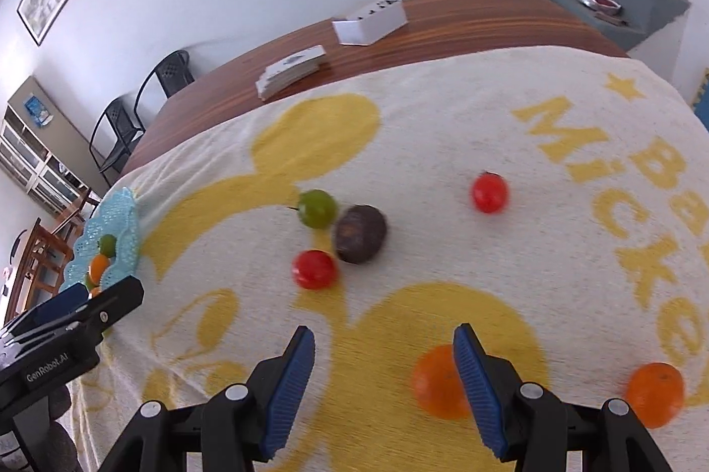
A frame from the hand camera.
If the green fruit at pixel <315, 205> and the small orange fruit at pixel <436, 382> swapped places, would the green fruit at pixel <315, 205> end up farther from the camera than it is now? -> no
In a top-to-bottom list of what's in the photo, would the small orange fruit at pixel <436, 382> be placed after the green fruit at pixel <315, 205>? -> yes
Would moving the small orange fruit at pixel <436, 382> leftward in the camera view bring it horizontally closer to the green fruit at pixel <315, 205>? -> yes
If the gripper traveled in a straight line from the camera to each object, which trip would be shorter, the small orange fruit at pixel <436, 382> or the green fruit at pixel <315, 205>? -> the small orange fruit
